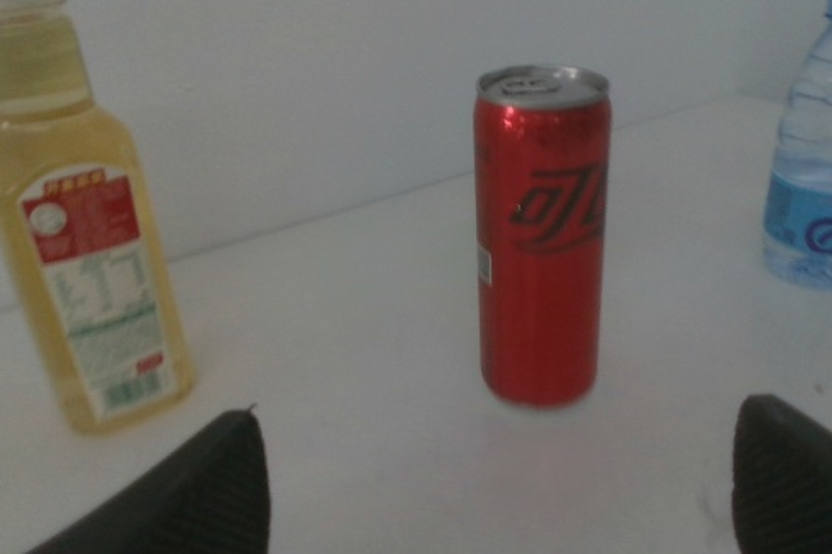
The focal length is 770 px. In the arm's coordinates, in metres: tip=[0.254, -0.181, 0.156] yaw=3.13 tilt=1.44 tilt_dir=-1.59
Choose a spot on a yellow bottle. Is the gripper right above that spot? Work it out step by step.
Yellow bottle: at (75, 214)
Spot straight below the gripper: below the image
Gap right in the image: about -0.157 m
Gap up in the image: about 0.187 m
Image right, in the arm's axes = (cos(yaw), sin(yaw)) = (cos(3.13), sin(3.13)) = (-1.000, 0.012)
Image up, in the arm's axes = (-sin(yaw), cos(yaw)) = (-0.012, -1.000)
Move = gap right * image right + gap up * image up = -0.157 * (-1.000, 0.012) + 0.187 * (-0.012, -1.000) = (0.155, -0.189) m
New position = tip + move = (0.254, -0.181) + (0.155, -0.189) = (0.409, -0.370) m
Length of the move = sqrt(0.155^2 + (-0.189)^2) = 0.244 m
Lined up (within 0.02 m)? 0.244 >= 0.02, so no
